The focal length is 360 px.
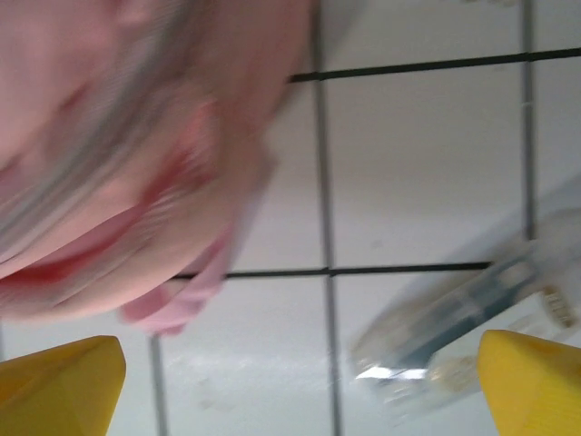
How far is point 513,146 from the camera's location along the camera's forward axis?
0.173m

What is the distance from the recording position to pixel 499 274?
6.87 inches

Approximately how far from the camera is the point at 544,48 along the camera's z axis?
0.168 metres

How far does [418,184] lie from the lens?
0.179 m

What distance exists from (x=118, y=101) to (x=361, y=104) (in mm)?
114

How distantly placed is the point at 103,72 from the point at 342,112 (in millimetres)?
108

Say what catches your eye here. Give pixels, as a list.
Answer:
- blurred clear packet [445,331]

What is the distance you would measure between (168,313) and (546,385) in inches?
6.12

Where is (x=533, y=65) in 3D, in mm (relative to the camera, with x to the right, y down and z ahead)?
(116, -74, 169)

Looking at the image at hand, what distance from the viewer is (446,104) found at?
0.175 meters

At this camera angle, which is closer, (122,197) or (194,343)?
(122,197)

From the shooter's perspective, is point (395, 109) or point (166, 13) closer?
point (166, 13)

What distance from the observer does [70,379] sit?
2.91 inches

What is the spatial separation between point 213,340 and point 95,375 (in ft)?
0.388

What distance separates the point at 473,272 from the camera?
0.180 metres

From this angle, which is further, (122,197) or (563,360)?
(122,197)

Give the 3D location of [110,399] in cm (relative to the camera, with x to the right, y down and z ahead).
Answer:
(-4.5, 4.4, 8.9)

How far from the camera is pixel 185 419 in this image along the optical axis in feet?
0.665
